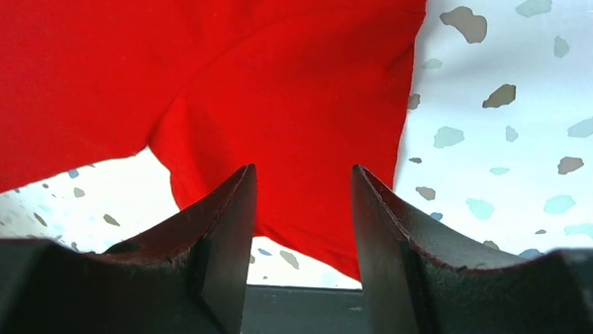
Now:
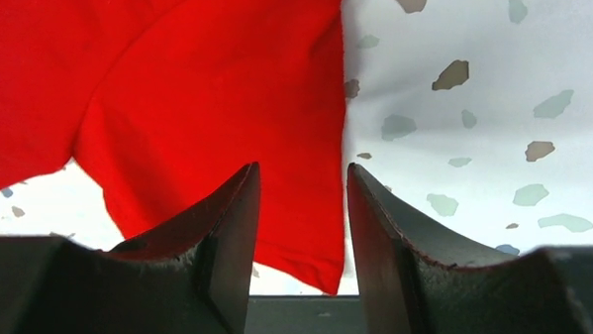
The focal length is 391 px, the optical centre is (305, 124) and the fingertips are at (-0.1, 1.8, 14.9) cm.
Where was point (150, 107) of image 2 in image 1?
[231, 106]
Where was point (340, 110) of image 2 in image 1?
[401, 120]
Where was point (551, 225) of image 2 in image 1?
[576, 233]
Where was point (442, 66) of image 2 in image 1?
[492, 88]
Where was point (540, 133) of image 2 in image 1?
[571, 150]
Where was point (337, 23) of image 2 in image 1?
[412, 48]
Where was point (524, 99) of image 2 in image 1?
[560, 120]
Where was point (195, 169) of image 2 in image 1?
[259, 163]
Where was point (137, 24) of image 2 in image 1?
[235, 35]
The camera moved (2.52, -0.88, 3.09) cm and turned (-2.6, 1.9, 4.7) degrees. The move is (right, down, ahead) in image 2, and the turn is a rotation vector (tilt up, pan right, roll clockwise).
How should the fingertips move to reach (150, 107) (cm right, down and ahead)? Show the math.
In image 1: (231, 106)
Lens distortion: small
Without the rotation = (231, 106) rotated by (2.6, -1.9, -4.7) degrees = (215, 95)
Disparity in x = 215 - 150 = 65 px
Pixels from centre = 215 - 305 = -90 px
Depth = (focal length * move right - pixels from centre * move ahead) / disparity = (391 * 2.52 - (-90) * 3.09) / 65 = (985.32 - (-278.1)) / 65 = 1263.42 / 65 = 19.4 cm
Right of the camera = (x - centre x) * depth / focal length = (150 - 305) * 19.4 / 391 = -7.7 cm
Down from the camera = (y - centre y) * depth / focal length = (107 - 124) * 19.4 / 391 = -0.8 cm
Offset = (right, down, depth) - fingertips = (-7.7, -0.8, 19.4) - (-0.1, 1.8, 14.9) = (-7.6, -2.6, 4.5) cm
Between the fingers? no
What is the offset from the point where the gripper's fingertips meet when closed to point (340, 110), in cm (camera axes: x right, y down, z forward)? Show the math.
In image 1: (401, 120)
Lens distortion: small
Without the rotation = (401, 120) rotated by (2.6, -1.9, -4.7) degrees = (386, 95)
Disparity in x = 386 - 340 = 46 px
Pixels from centre = 386 - 305 = 81 px
Depth = (focal length * move right - pixels from centre * move ahead) / disparity = (391 * 2.52 - 81 * 3.09) / 46 = (985.32 - 250.29) / 46 = 735.03 / 46 = 16.0 cm
Right of the camera = (x - centre x) * depth / focal length = (340 - 305) * 16.0 / 391 = 1.4 cm
Down from the camera = (y - centre y) * depth / focal length = (110 - 124) * 16.0 / 391 = -0.6 cm
Offset = (right, down, depth) - fingertips = (1.4, -0.6, 16.0) - (-0.1, 1.8, 14.9) = (1.5, -2.4, 1.1) cm
Between the fingers? no
